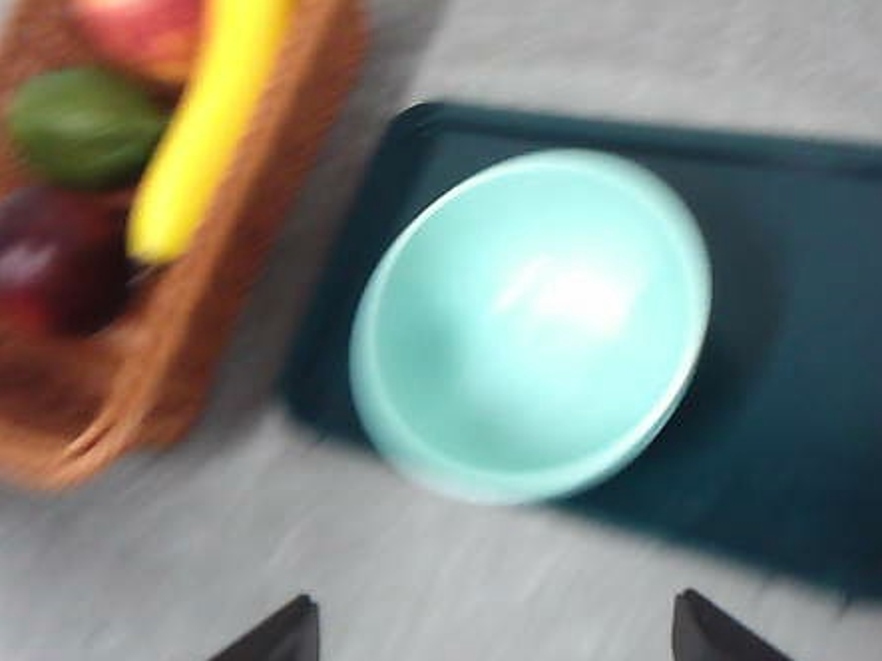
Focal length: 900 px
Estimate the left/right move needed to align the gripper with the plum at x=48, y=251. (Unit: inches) left: 7.6 in
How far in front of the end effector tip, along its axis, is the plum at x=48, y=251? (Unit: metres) 0.288 m
